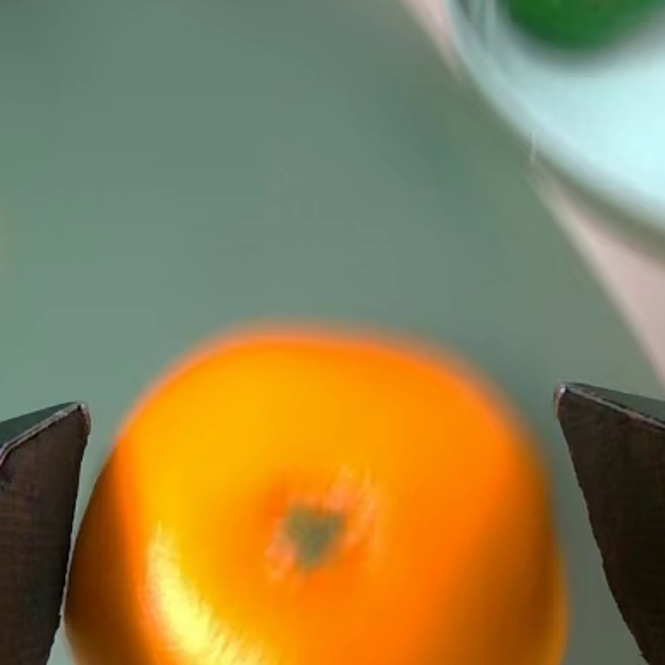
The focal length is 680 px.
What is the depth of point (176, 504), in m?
0.09
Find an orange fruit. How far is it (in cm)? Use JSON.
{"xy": [317, 598], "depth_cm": 8.2}
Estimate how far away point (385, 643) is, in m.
0.08
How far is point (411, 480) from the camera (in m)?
0.09
